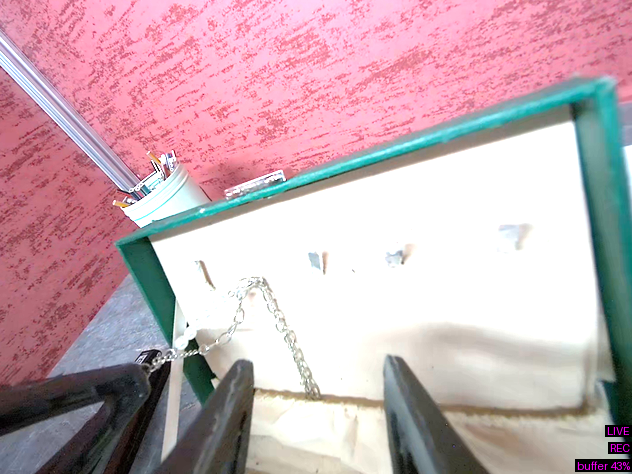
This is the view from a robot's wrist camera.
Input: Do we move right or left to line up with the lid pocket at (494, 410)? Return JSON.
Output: {"estimate": "right"}
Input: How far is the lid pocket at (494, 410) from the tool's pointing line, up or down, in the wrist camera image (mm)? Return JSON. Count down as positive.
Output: {"down_mm": 52}
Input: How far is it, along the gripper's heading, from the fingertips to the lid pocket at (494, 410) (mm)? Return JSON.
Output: {"estimate_mm": 21}
